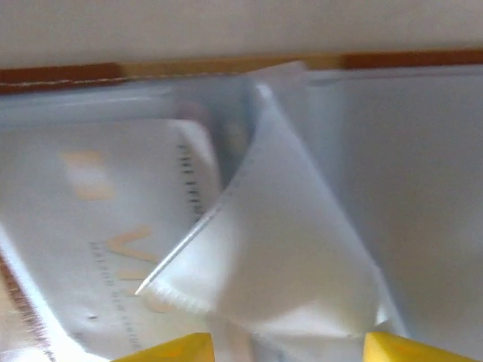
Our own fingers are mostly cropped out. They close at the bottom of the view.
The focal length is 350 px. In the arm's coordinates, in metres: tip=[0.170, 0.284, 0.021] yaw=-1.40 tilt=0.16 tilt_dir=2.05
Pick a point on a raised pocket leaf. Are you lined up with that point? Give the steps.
Raised pocket leaf: at (269, 243)
Going straight down, the gripper lands at: (290, 339)
Offset right in the image ≈ -0.005 m
Offset up in the image ≈ 0.031 m
Image right, in the arm's axes = (cos(yaw), sin(yaw)) = (cos(-1.40), sin(-1.40)) = (0.170, -0.985)
Image up, in the arm's axes = (-sin(yaw), cos(yaw)) = (0.985, 0.170)
Move = offset right × image right + offset up × image up = -0.005 × (0.170, -0.985) + 0.031 × (0.985, 0.170) = (0.030, 0.010) m
New position = tip + move = (0.170, 0.284) + (0.030, 0.010) = (0.200, 0.294) m
Length of the move = √(0.030² + 0.010²) = 0.032 m
Lined up (within 0.02 m)? 0.032 ≥ 0.02, so no
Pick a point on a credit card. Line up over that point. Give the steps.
Credit card: at (107, 234)
Going straight down, the gripper lands at: (290, 339)
Offset right in the image ≈ -0.049 m
Offset up in the image ≈ 0.028 m
Image right, in the arm's axes = (cos(yaw), sin(yaw)) = (cos(-1.40), sin(-1.40)) = (0.170, -0.985)
Image up, in the arm's axes = (-sin(yaw), cos(yaw)) = (0.985, 0.170)
Move = offset right × image right + offset up × image up = -0.049 × (0.170, -0.985) + 0.028 × (0.985, 0.170) = (0.019, 0.053) m
New position = tip + move = (0.170, 0.284) + (0.019, 0.053) = (0.189, 0.337) m
Length of the move = √(0.019² + 0.053²) = 0.056 m
Lined up to begin with (within 0.02 m)? 0.056 ≥ 0.02, so no
